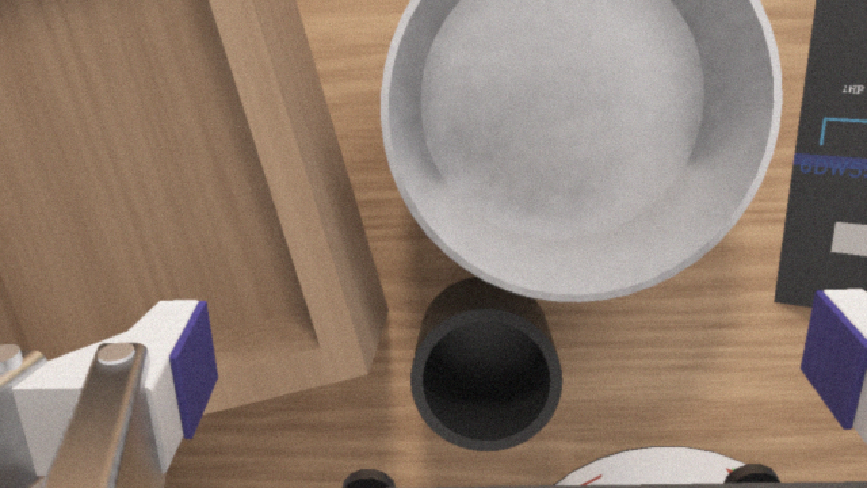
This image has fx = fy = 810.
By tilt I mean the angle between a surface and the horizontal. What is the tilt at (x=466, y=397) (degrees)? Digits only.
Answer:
89
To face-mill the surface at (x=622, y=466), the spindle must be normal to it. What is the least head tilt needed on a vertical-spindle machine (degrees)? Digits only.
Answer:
90
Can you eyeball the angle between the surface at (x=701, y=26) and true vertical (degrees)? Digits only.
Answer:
10
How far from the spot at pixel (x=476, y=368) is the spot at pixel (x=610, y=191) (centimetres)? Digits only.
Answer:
5
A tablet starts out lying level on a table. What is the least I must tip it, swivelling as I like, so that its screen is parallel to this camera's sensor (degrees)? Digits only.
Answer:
13
